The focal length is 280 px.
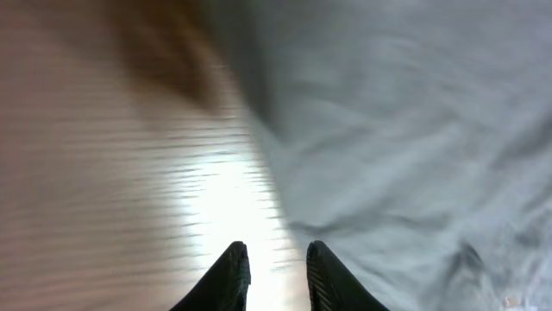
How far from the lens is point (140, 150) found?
5.07 inches

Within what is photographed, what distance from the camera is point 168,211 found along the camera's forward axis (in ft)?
0.476

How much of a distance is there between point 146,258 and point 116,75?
98 millimetres

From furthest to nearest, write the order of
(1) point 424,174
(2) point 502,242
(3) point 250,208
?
1. (2) point 502,242
2. (1) point 424,174
3. (3) point 250,208

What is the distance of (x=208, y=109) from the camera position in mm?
129

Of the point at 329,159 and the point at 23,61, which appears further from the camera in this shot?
the point at 329,159

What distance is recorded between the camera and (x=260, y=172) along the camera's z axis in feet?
0.491

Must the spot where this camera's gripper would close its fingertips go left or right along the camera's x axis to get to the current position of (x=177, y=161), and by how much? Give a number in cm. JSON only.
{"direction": "left", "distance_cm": 4.8}

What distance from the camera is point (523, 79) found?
171 mm

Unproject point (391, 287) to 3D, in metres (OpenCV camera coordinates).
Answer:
(0.091, 0.105, 0.223)

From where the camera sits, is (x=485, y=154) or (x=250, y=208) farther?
(x=485, y=154)

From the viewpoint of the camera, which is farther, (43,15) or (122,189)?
(122,189)

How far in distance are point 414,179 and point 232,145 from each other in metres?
0.120

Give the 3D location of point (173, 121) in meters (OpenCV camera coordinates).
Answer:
(-0.048, -0.016, 0.128)

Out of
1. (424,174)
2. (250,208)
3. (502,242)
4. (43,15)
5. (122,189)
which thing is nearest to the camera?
(43,15)

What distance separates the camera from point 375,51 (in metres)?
0.139

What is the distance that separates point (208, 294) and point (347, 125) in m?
0.115

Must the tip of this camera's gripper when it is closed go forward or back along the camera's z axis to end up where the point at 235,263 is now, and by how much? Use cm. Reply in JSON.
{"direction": "back", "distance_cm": 2.0}

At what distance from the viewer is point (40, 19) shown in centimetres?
10.1

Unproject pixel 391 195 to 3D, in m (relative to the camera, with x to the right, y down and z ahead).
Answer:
(0.074, 0.026, 0.182)

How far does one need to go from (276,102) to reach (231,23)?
0.131 ft

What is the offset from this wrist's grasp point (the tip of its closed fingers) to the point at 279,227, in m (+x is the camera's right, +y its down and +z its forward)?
(0.002, 0.009, 0.073)

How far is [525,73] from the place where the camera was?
169mm

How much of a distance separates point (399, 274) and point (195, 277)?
0.511 feet

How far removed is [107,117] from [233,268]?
9.0 centimetres

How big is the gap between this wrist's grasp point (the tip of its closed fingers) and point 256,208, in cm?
6.5

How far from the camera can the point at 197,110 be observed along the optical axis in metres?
0.128
